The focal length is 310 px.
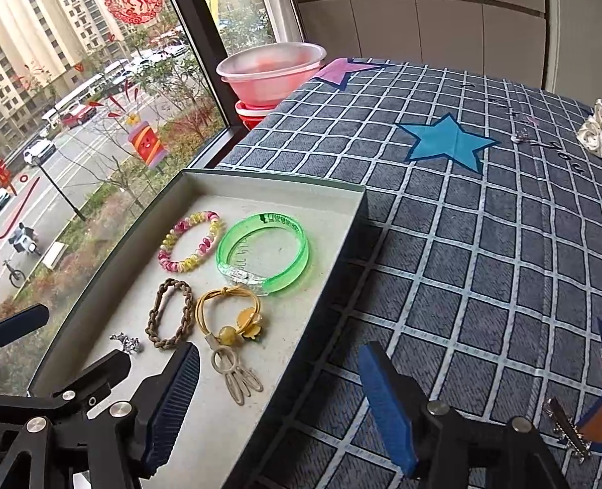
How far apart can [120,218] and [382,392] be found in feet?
3.443

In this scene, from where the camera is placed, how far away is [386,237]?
25.0cm

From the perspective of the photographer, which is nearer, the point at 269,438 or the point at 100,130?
the point at 269,438

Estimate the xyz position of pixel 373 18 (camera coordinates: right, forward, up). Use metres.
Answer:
(0.342, 1.082, 1.011)

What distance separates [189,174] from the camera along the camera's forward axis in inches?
12.79

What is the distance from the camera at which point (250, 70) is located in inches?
43.68

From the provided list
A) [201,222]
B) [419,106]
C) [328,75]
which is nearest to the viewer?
[201,222]

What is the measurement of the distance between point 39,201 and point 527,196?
104.5cm

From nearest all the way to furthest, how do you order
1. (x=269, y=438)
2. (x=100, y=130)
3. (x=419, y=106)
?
(x=269, y=438), (x=419, y=106), (x=100, y=130)

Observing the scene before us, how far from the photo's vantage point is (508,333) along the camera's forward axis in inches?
6.85

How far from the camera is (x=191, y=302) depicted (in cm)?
23.5

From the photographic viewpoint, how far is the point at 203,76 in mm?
1091

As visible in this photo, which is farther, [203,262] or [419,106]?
[419,106]

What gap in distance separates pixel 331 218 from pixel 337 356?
0.410 ft

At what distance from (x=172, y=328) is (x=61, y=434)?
0.579ft

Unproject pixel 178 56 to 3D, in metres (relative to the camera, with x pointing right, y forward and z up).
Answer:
(-0.446, 0.954, 0.731)

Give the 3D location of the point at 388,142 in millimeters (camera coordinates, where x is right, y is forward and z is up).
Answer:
(102, 338, 119)

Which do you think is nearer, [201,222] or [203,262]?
[203,262]

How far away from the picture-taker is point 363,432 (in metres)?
0.158

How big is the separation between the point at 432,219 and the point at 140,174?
98.8 cm

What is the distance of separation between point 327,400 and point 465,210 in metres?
0.200

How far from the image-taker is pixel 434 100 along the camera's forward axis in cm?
39.1

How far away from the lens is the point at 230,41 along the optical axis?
110.2 cm
